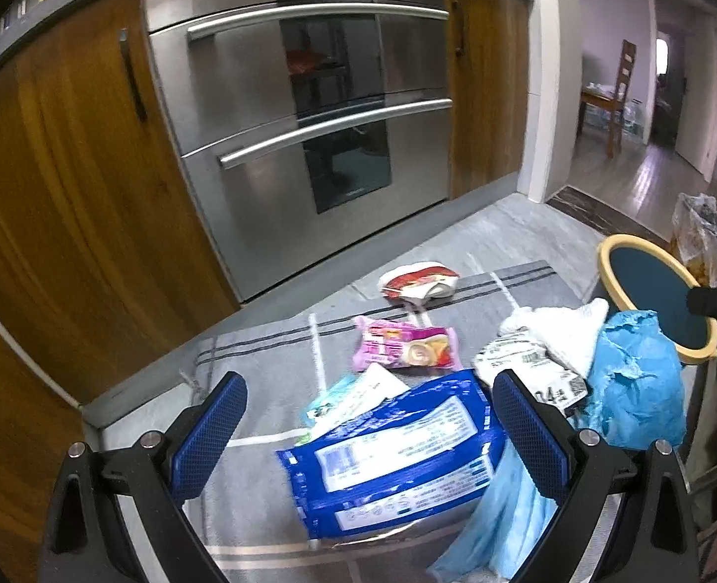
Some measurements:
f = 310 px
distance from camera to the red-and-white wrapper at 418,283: 35.7 cm
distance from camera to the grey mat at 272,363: 33.4 cm
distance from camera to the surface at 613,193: 100.4 cm
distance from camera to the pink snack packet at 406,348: 28.8 cm
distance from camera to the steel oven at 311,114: 45.5 cm
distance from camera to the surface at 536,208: 92.9 cm
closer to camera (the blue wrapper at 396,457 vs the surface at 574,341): the blue wrapper at 396,457
